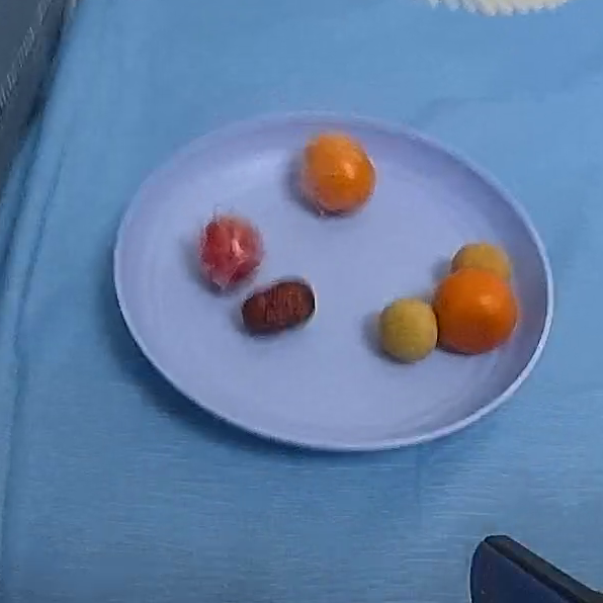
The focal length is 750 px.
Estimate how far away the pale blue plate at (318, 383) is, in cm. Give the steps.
Real span: about 19.8 cm
Opposite edges: (115, 283), (550, 283)
Apparent span = 550 - 115 = 435 px
Distance from the camera = focal length * real span / apparent span = 750 * 19.8 / 435 = 34.1 cm
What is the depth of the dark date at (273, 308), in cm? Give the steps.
Real span: about 3.3 cm
Opposite edges: (242, 318), (313, 296)
Apparent span = sqrt((313 - 242)^2 + (318 - 296)^2) = 74 px
Distance from the camera = focal length * real span / apparent span = 750 * 3.3 / 74 = 33.4 cm
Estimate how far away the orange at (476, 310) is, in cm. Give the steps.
Real span: about 3.7 cm
Opposite edges: (476, 268), (476, 353)
Apparent span = 353 - 268 = 85 px
Distance from the camera = focal length * real span / apparent span = 750 * 3.7 / 85 = 32.6 cm
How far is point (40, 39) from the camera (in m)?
0.444
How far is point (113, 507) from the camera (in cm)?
28.8
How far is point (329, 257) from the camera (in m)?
0.358
